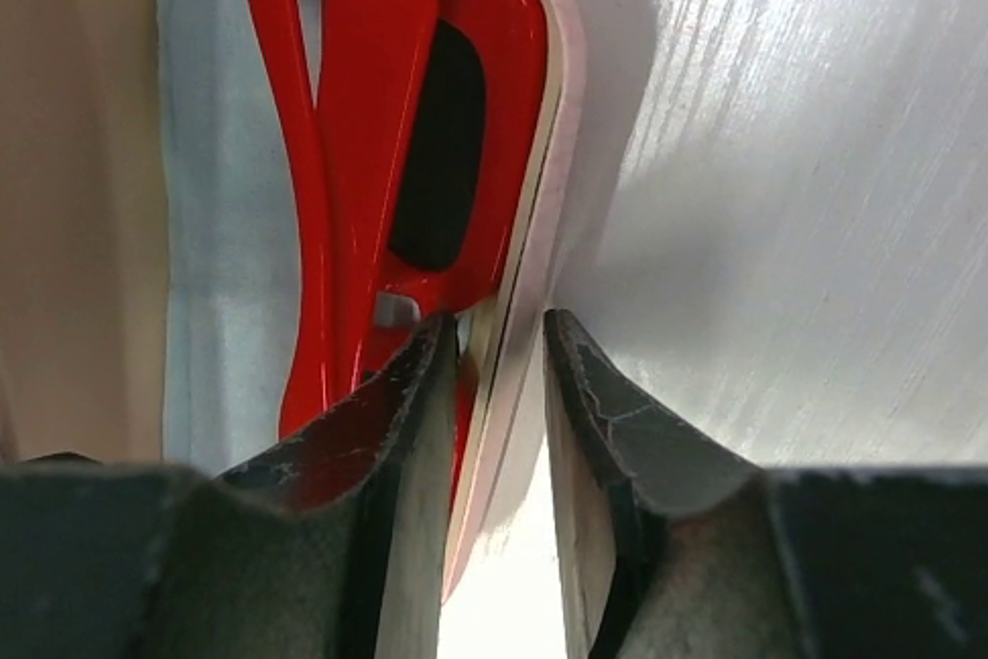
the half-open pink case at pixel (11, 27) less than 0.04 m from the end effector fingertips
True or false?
False

